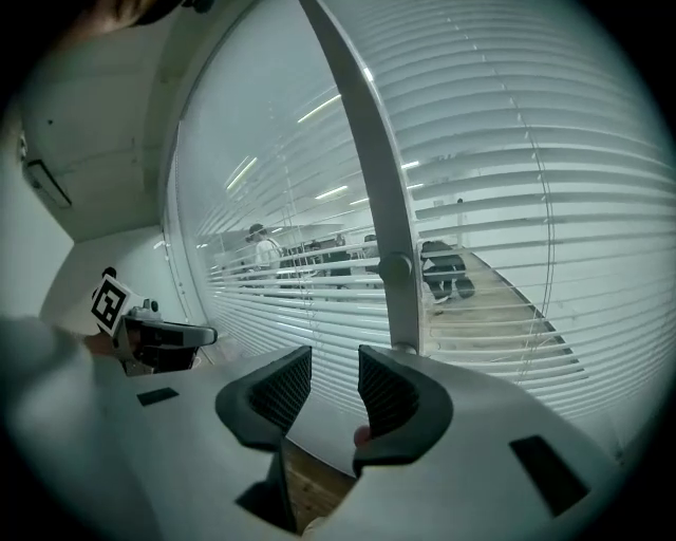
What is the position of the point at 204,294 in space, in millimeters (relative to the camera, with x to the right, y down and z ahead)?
(-733, 135, 728)

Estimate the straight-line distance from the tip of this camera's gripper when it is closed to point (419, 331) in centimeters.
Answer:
11.3

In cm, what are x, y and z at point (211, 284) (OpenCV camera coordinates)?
(-55.5, 6.6, 60.0)

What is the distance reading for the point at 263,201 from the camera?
28.2cm

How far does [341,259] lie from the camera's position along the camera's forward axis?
220mm

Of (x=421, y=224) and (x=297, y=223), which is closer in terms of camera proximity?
(x=421, y=224)

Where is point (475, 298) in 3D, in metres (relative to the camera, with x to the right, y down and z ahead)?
(0.146, 0.030, 0.137)

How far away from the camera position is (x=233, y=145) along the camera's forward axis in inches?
11.76

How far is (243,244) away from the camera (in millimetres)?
360

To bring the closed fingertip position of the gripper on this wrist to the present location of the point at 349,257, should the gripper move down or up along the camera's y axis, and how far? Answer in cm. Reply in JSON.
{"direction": "up", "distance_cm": 7.0}

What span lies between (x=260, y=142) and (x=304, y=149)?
13.5cm

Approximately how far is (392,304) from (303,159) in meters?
0.239

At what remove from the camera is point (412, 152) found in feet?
0.431

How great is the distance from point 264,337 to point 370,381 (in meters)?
0.425

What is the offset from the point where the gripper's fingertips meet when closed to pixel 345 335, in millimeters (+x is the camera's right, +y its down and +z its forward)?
(21, 54, 144)

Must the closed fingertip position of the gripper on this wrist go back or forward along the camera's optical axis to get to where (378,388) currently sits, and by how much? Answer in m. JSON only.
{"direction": "back", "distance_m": 0.026}

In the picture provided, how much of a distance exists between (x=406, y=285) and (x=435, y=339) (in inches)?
3.23

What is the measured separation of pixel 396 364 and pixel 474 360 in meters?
0.166

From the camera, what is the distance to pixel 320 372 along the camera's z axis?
0.319m

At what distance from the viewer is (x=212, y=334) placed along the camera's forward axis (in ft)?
0.677

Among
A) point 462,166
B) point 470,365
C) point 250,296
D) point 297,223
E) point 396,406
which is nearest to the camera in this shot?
point 396,406

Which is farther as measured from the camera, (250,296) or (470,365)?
(250,296)

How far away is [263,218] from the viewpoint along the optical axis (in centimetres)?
29.3

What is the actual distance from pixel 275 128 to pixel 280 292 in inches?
12.54

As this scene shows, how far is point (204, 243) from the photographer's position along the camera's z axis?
54.0cm

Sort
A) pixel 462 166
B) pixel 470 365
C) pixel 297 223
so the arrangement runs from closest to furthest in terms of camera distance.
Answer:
pixel 462 166 → pixel 470 365 → pixel 297 223

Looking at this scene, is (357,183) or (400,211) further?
(357,183)
